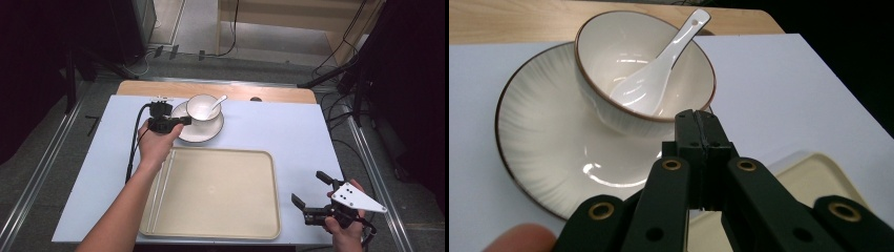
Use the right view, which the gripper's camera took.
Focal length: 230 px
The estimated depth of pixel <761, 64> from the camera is 37.9 cm.
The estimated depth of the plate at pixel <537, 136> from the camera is 17.9 cm.
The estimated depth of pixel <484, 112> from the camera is 18.5 cm.
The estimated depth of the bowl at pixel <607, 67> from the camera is 21.0 cm.
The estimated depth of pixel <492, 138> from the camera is 17.8 cm.
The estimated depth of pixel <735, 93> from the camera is 31.5 cm.
